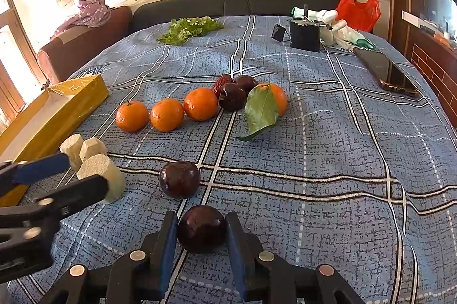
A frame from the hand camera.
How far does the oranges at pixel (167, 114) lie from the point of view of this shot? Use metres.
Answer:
Around 0.189 m
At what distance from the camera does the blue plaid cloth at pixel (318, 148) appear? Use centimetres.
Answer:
Around 14.9 cm
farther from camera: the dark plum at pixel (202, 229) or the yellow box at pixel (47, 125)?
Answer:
The yellow box
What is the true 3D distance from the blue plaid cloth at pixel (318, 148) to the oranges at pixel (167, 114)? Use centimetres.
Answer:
Around 14.1 cm
